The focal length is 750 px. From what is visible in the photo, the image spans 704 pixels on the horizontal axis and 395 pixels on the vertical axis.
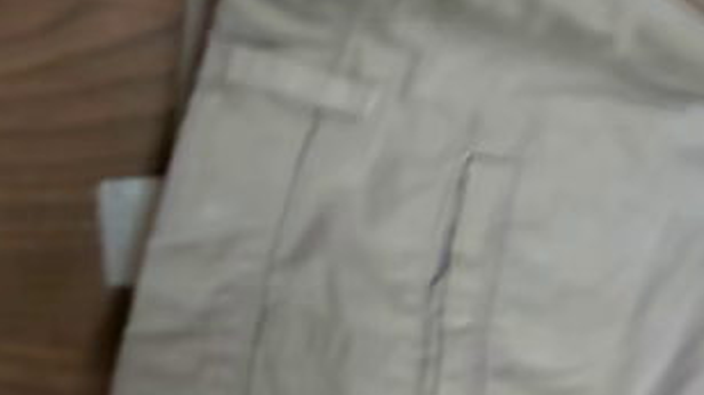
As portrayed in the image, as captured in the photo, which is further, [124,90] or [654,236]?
[654,236]

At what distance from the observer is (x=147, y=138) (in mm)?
258

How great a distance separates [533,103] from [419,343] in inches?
3.97

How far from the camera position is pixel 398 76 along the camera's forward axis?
279 millimetres

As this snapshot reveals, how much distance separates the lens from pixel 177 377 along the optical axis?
0.26m

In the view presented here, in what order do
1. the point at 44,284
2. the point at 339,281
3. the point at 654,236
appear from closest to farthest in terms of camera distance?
the point at 44,284, the point at 339,281, the point at 654,236

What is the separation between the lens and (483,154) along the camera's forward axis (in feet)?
0.92

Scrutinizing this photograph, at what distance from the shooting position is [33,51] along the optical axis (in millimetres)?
249

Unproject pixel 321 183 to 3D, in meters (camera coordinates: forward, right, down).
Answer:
(0.271, -0.012, -0.005)

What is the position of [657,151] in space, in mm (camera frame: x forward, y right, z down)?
(293, 118, -17)

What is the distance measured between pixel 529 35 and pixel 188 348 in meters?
0.17

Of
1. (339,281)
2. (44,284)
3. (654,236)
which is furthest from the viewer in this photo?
(654,236)

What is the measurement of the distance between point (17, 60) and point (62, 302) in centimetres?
8.4

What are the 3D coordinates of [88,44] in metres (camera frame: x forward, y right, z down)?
(0.254, -0.091, -0.053)

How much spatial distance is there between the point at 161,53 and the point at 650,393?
0.22m

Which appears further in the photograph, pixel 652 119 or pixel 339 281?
pixel 652 119

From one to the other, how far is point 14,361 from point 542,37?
0.23 m

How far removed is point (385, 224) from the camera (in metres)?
0.27

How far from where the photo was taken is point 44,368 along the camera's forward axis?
24.7cm

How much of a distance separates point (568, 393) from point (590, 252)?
2.11 inches

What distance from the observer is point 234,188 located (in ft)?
0.86

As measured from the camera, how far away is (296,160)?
0.27m
